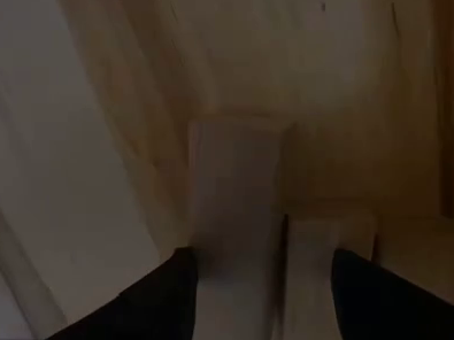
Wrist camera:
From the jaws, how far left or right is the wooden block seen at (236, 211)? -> 0.4 in left
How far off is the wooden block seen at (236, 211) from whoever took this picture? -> Roughly 3.9 in
